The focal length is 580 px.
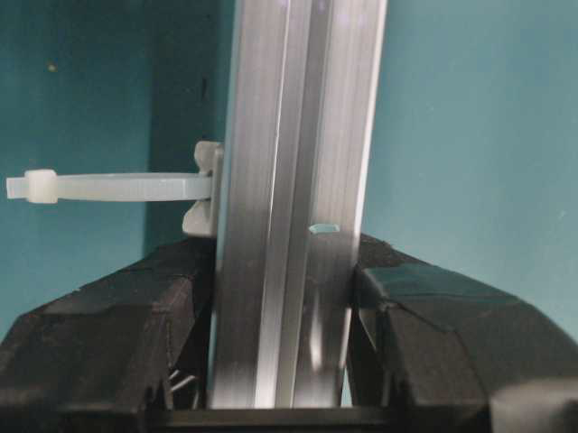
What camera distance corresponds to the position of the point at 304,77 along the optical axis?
0.109m

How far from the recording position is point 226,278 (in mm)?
113

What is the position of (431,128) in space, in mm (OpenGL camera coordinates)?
(46, 26, -174)

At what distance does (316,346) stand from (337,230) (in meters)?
0.024

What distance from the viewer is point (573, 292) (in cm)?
18.5

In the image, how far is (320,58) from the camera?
4.27 inches

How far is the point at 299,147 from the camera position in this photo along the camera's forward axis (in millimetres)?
111

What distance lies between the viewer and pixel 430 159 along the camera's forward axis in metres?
0.175

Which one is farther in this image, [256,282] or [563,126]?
[563,126]

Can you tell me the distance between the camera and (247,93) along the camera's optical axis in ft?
0.353

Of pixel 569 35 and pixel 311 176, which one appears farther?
pixel 569 35

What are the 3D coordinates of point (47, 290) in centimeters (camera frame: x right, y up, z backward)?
(-6.9, -2.3, -17.2)

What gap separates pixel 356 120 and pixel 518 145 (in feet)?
0.286

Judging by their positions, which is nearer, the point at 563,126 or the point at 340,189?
the point at 340,189

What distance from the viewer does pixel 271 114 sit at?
10.9 centimetres

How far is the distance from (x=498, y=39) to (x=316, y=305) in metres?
0.105

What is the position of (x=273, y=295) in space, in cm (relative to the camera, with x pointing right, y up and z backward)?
(-0.1, -1.6, -11.5)

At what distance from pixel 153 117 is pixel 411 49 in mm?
78

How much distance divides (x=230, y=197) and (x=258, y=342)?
30 mm

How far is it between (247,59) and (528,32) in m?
0.104

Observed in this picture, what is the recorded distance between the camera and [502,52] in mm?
170
